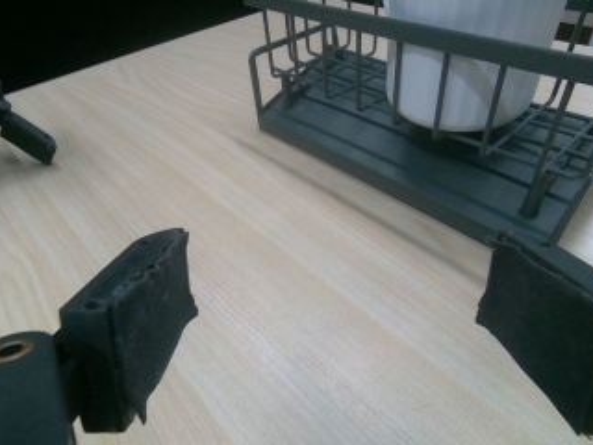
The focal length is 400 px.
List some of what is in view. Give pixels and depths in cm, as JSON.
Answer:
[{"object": "basket", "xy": [427, 175], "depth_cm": 24.1}]

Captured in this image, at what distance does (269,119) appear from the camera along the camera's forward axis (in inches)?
12.42

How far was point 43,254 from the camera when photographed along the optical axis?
24.3 cm

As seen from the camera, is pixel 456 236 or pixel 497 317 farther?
pixel 456 236

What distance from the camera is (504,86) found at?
188 mm

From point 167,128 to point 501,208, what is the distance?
0.27 m

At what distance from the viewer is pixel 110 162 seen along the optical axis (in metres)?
0.31

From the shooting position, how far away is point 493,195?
220 mm

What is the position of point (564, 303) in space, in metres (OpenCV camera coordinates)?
(0.048, 0.015, 0.072)

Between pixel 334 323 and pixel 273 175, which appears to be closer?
pixel 334 323

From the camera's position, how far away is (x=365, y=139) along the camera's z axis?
271 millimetres

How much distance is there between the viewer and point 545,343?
7.7cm

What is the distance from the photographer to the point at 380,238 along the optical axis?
0.754 feet

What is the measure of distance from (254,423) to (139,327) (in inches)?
4.27

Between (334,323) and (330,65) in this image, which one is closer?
(334,323)

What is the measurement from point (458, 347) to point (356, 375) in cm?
4.7

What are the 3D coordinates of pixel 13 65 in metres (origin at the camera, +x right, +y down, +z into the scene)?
(-0.488, -0.271, 0.694)
